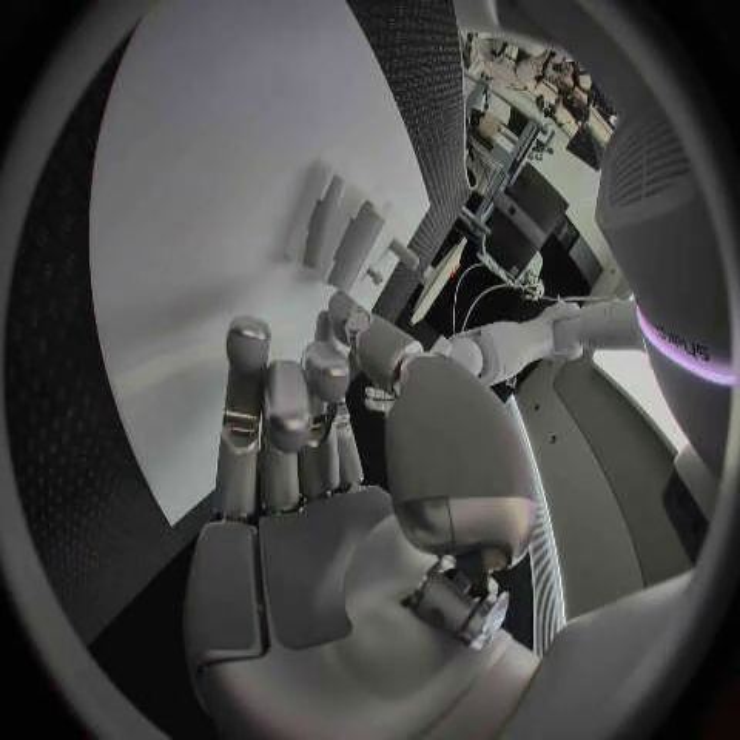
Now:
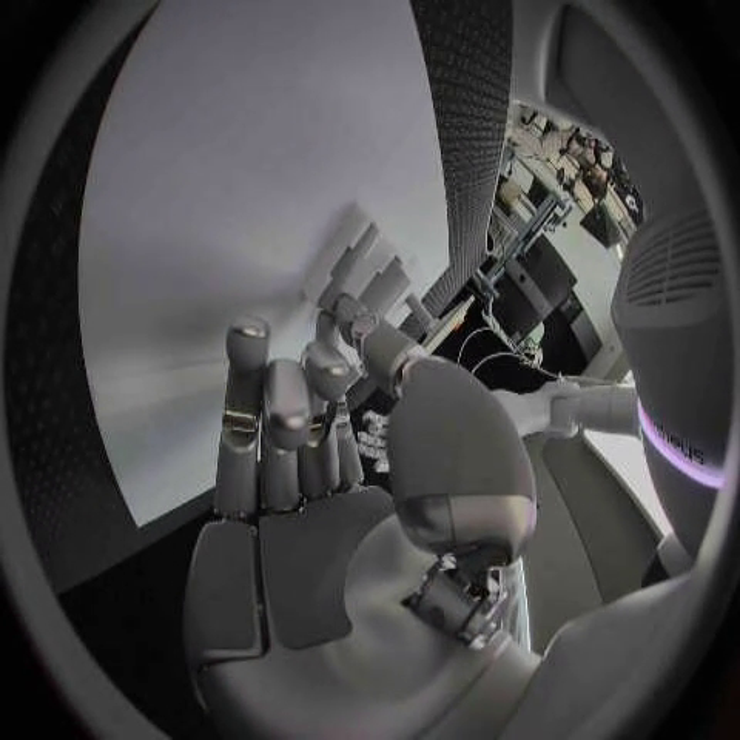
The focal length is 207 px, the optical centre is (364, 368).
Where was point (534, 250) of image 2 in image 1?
[520, 180]
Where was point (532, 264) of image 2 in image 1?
[520, 194]
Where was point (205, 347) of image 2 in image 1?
[206, 324]
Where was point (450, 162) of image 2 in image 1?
[408, 105]
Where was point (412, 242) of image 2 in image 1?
[384, 188]
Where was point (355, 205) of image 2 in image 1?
[319, 162]
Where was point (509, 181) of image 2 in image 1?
[486, 115]
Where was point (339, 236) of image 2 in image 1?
[309, 193]
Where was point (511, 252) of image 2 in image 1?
[497, 185]
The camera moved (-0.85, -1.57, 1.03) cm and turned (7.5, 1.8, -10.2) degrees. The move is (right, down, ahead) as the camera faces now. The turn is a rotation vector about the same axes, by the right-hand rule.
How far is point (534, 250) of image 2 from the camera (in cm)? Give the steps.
Match in image 1: (520, 180)
Lens distortion: too large to triangulate
Estimated depth ≈ 88.0 cm
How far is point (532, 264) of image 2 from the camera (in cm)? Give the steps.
Match in image 1: (520, 194)
Lens distortion: too large to triangulate
Estimated depth ≈ 90.0 cm
